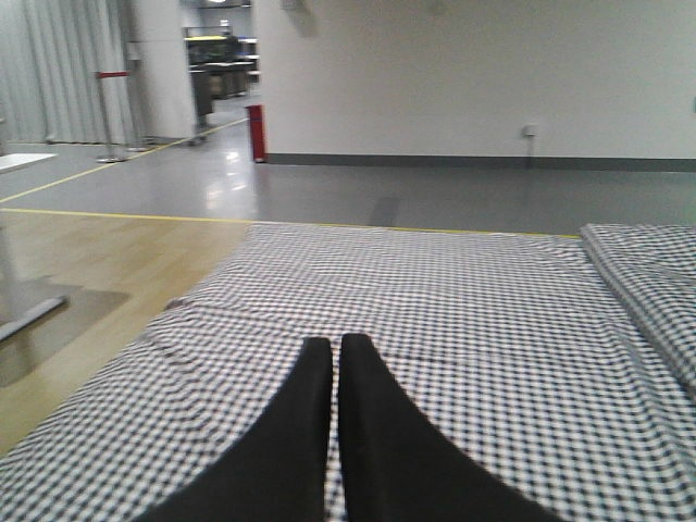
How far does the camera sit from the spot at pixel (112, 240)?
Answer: 324 cm
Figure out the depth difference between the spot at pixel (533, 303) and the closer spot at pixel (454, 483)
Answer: 111 cm
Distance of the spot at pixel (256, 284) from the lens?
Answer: 133 cm
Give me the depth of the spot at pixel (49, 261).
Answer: 295 cm
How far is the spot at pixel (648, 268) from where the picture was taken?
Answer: 120 cm
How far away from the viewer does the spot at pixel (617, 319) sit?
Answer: 110 cm
